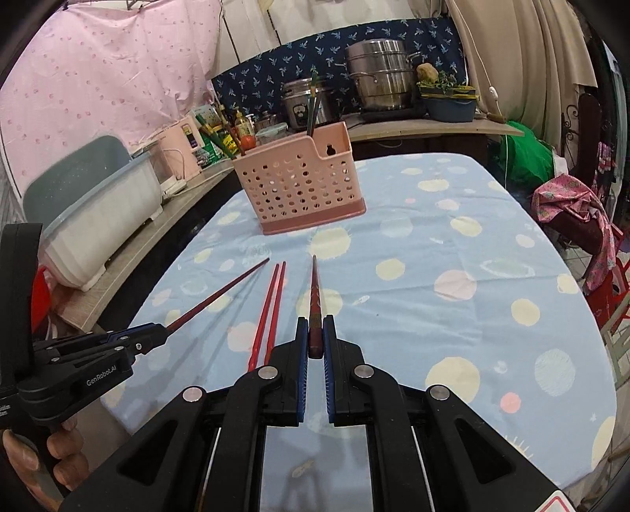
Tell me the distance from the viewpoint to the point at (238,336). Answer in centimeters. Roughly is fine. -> around 27 cm
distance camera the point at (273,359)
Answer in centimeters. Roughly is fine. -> around 9 cm
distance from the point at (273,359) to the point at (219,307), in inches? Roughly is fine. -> around 10 in
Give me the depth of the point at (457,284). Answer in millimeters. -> around 228 mm
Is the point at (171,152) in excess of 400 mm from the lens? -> yes
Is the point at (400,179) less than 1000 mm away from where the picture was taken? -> yes
